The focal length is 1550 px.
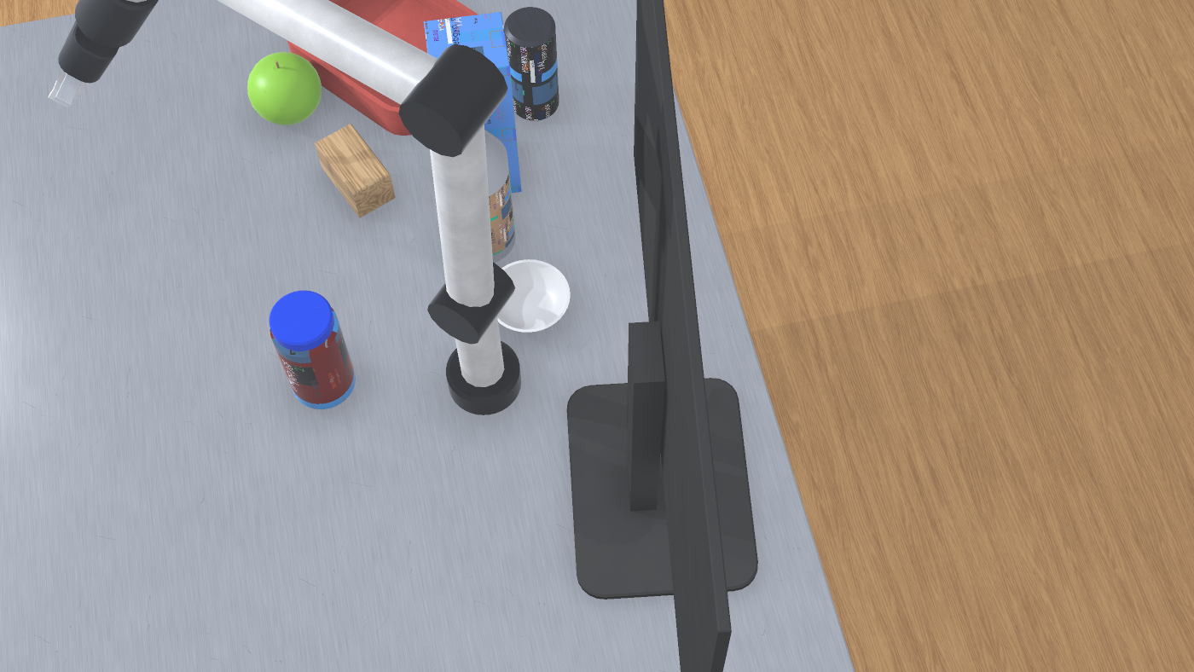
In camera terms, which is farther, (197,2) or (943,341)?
(943,341)

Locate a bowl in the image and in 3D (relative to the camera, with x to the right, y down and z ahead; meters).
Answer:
[534,297], at (-0.064, -0.040, 1.587)

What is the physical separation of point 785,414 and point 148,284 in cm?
113.5

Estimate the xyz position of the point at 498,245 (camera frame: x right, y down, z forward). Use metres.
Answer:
(-0.101, -0.093, 1.587)

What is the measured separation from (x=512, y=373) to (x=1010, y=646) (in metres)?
1.085

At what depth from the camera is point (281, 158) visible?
5.506 feet

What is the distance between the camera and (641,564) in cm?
144.2

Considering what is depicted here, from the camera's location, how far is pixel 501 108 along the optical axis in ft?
4.993

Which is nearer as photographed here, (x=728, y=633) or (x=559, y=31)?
(x=728, y=633)

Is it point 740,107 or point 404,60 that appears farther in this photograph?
point 740,107

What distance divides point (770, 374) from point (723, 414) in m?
0.956

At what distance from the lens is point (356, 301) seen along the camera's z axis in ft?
5.221

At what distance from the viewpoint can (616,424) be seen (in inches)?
59.49

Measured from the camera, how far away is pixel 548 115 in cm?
169.4

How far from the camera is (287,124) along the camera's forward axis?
168.0 cm

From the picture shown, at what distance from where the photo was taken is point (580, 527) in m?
1.460

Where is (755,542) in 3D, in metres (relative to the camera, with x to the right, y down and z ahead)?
(0.149, 0.194, 1.452)

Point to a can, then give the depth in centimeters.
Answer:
(532,62), 160.6 centimeters

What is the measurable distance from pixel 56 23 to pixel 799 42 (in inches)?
55.86
